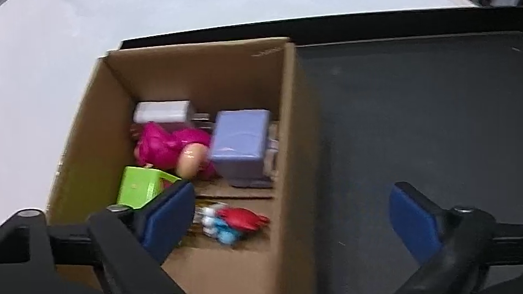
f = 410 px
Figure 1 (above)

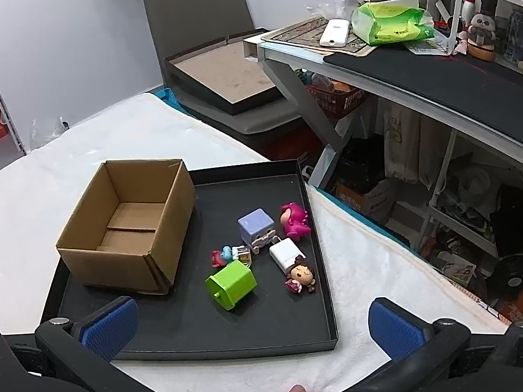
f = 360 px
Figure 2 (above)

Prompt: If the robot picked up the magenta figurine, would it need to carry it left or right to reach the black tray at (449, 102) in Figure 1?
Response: right

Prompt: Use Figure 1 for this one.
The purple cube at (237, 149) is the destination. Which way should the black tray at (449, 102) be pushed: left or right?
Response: left

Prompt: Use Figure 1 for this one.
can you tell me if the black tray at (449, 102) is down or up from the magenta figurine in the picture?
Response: up

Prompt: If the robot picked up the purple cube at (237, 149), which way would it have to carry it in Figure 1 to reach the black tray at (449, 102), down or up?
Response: up

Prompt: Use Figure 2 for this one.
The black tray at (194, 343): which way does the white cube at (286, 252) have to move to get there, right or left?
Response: left

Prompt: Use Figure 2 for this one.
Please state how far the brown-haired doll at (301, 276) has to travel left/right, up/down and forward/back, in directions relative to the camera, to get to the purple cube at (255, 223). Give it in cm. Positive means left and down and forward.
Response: [6.0, -6.9, 5.5]

